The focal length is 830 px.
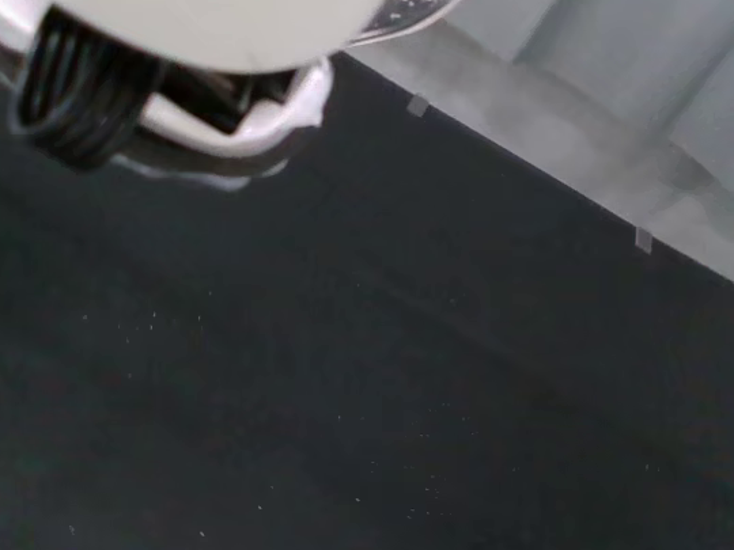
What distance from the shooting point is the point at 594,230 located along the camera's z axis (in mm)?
776

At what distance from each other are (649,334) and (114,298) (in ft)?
1.423

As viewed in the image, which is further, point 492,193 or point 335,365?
point 492,193

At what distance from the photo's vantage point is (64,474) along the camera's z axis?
378 millimetres

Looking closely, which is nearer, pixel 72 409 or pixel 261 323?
pixel 72 409

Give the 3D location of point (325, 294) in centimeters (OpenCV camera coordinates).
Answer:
(-2.7, 1.3, 54.3)

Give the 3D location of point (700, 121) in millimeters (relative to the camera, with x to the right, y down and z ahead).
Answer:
(388, -179, 967)

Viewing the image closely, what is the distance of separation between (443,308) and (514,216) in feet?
0.581

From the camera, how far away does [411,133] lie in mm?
752

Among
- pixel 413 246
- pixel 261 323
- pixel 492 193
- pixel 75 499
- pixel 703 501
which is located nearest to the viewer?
pixel 75 499

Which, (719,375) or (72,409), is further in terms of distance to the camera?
(719,375)

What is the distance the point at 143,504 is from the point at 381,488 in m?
0.128

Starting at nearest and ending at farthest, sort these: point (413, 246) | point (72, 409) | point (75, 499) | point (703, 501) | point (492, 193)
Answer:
point (75, 499), point (72, 409), point (703, 501), point (413, 246), point (492, 193)

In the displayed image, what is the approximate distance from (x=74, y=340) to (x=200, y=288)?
0.284 feet

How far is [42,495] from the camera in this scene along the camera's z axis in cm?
36.7

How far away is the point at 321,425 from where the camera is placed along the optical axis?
462mm

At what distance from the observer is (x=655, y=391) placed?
2.059 ft

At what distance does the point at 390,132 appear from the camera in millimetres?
737

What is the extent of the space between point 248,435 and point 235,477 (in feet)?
0.090

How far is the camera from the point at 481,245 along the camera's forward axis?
26.40 inches

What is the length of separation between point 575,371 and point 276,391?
24.4cm

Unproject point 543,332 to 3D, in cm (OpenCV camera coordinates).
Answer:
(13.2, 4.3, 62.0)

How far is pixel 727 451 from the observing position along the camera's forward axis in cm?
61.1
